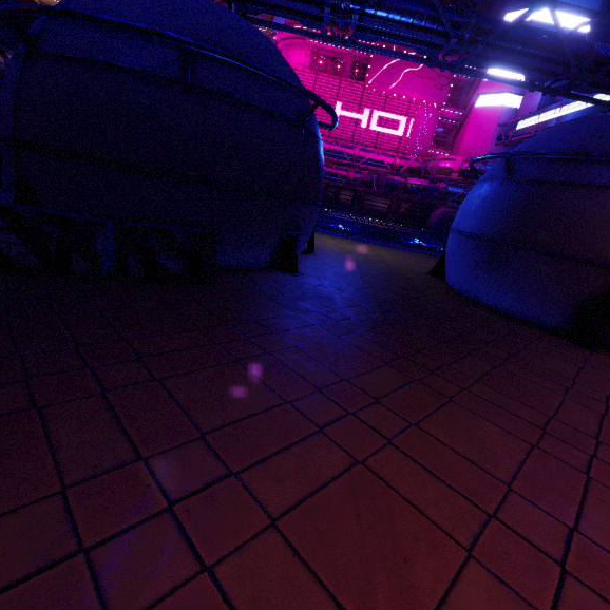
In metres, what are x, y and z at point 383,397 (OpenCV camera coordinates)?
(0.86, 1.01, 3.65)

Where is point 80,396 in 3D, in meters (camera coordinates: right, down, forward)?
(-1.83, 0.75, 2.77)

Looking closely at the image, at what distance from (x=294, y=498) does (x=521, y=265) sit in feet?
26.4

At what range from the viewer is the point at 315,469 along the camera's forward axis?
2500 millimetres

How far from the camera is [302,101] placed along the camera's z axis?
7693 mm

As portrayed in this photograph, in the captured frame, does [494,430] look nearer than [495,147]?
Yes

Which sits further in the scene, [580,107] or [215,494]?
[580,107]

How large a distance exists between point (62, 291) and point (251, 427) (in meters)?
3.61

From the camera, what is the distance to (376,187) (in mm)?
40098

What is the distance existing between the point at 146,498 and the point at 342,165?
46.7 meters

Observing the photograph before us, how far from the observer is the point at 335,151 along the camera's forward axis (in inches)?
1600

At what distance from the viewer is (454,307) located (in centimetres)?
819

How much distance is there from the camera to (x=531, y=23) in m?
33.8

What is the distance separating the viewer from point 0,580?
5.01ft

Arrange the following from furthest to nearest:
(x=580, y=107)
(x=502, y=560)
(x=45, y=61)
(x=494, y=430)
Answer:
(x=580, y=107) > (x=45, y=61) > (x=494, y=430) > (x=502, y=560)

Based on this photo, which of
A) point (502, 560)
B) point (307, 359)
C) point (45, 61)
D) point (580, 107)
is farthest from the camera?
point (580, 107)

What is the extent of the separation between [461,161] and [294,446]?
38.3 meters

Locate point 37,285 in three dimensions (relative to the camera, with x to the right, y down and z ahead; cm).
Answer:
(-366, -26, 468)

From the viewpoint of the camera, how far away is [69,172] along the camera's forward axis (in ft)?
19.8

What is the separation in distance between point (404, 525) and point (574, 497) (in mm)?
1666

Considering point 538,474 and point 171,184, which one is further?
point 171,184

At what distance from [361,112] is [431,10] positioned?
2976cm

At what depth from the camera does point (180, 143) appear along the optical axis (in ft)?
19.6
